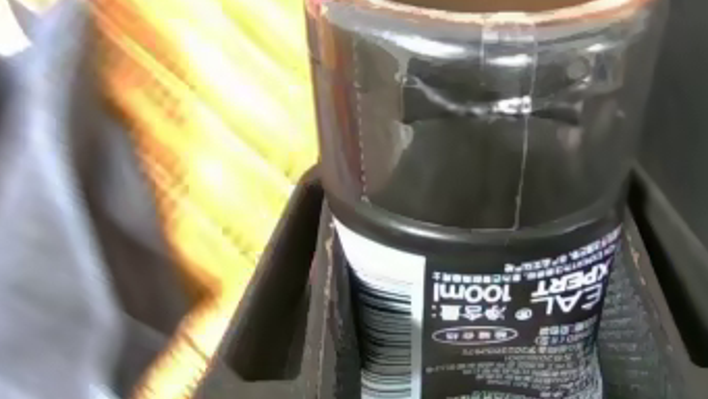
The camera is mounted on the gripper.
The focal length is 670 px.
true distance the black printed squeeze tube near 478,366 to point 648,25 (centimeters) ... 5.3
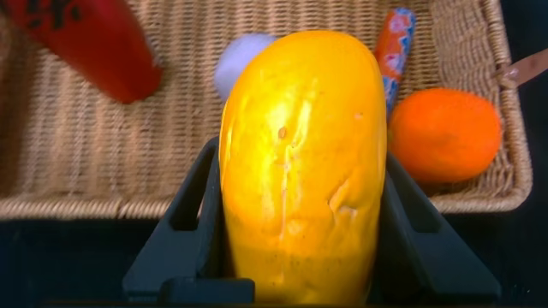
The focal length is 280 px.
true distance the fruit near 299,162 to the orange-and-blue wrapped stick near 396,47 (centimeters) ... 20.7
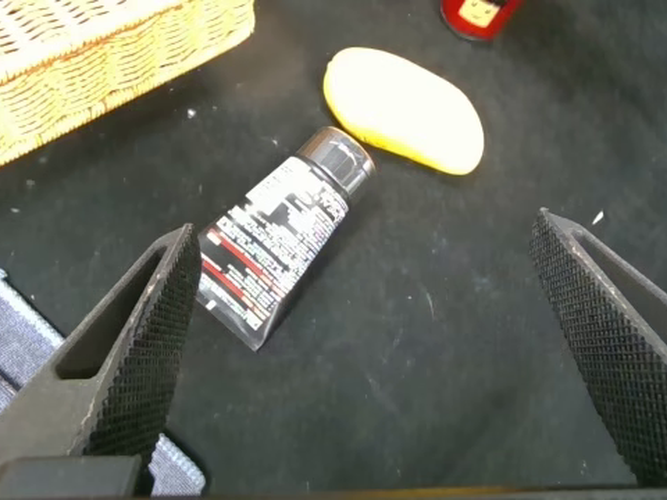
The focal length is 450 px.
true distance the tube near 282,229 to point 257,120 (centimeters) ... 9.3
